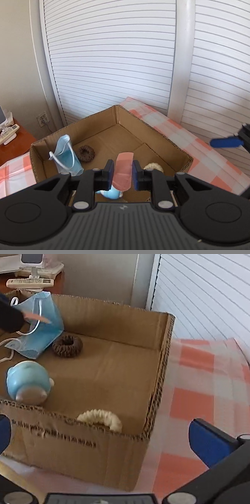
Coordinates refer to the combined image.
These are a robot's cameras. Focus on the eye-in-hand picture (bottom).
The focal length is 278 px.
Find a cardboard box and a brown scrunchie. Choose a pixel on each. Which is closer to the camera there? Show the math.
Cardboard box: pixel (73, 446), depth ≈ 19.9 cm
Brown scrunchie: pixel (67, 346), depth ≈ 36.7 cm
Comparison: 19.9 < 36.7
Closer: cardboard box
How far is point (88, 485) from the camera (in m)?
0.226
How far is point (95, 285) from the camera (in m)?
1.039
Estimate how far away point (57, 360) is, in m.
0.365
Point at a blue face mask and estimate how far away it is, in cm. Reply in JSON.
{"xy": [43, 330], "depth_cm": 38.3}
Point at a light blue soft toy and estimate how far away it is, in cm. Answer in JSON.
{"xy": [28, 382], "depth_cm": 26.0}
